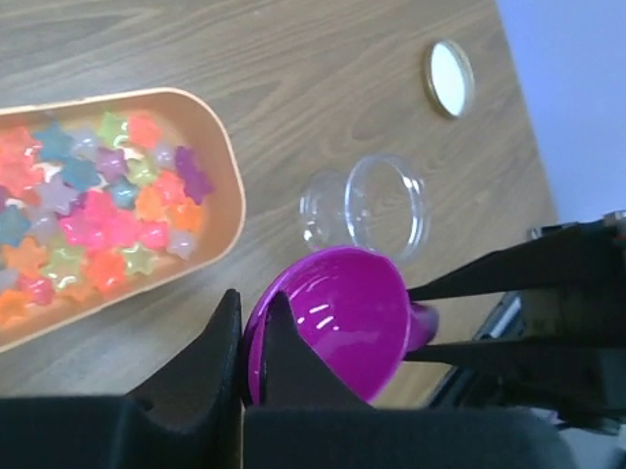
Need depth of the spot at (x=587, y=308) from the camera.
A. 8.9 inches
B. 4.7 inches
A

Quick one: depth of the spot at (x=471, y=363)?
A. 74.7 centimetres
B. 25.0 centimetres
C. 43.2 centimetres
B

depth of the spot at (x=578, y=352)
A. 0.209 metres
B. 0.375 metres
A

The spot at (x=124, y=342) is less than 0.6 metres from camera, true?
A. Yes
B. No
A

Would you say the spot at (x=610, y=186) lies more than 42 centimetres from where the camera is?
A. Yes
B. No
A

